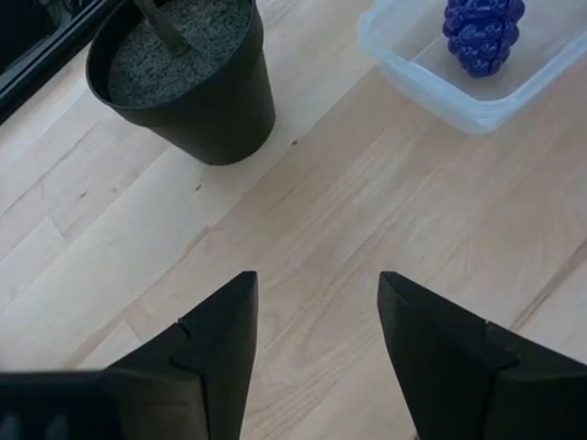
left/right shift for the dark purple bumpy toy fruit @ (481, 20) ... Right 11.5 centimeters
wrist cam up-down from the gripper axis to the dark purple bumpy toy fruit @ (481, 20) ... Up 9.2 centimeters
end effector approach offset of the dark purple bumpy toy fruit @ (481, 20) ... 18.3 centimeters
